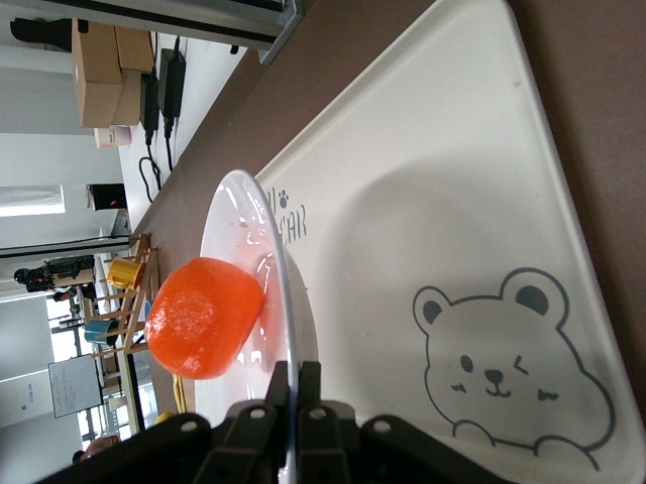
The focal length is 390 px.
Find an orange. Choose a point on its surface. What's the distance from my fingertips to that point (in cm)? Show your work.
Where the fingertips would meet: at (299, 385), depth ≈ 16.4 cm
Orange: at (207, 305), depth ≈ 19.7 cm
Ahead = object depth - fingertip depth = 19.7 - 16.4 = 3.3 cm
Right of the fingertips ≈ -4.9 cm
Down from the fingertips ≈ -2.9 cm
Total distance = √(ahead² + right² + down²) = √(3.3² + (-4.9)² + (-2.9)²) = 6.6 cm
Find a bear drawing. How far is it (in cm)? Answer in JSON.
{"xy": [508, 375], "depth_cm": 21.9}
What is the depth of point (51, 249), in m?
1.228
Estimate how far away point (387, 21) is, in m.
0.267
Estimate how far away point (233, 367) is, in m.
0.237
